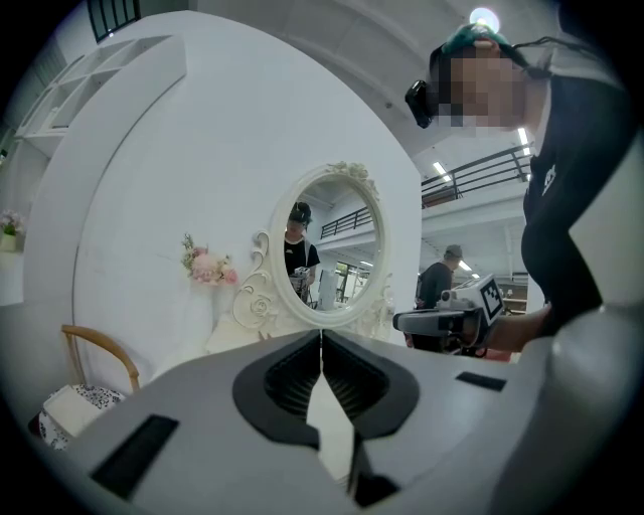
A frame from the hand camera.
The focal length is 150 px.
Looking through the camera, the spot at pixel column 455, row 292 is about 21.9 cm away.
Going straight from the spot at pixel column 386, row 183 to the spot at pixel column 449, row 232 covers 292.3 cm.
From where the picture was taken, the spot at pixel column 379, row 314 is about 61.9 cm away.
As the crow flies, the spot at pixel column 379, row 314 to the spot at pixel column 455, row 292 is 44.3 cm.
